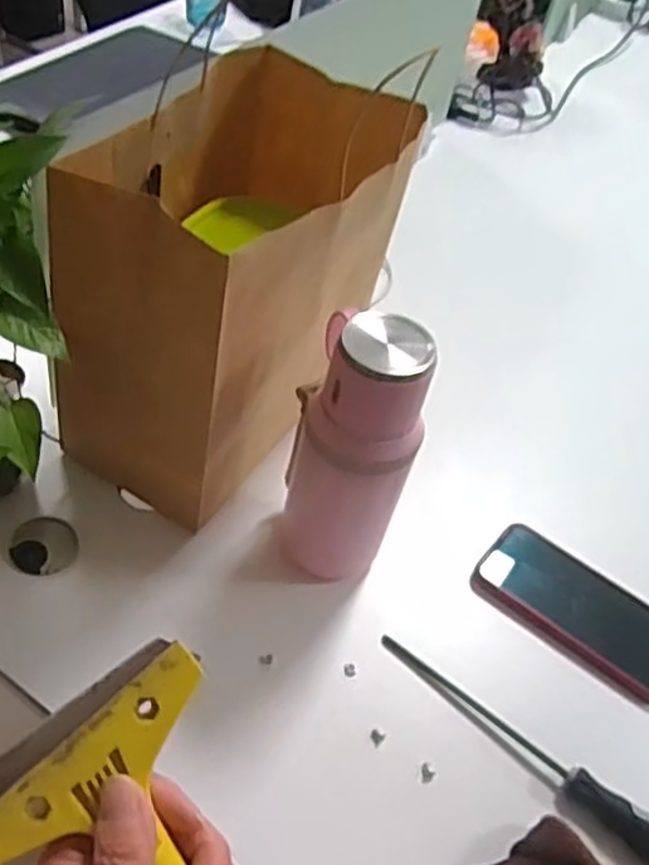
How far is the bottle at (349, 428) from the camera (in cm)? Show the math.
Edge pixels: (378, 310), (332, 580)
Real size ≈ 19.8 cm
Size in pixels = √((378 - 332)² + (580 - 310)²) = 274 px
Focal length ≈ 790 px
Depth = focal length × real size / size in pixels = 790 × 19.8 / 274 = 57.1 cm
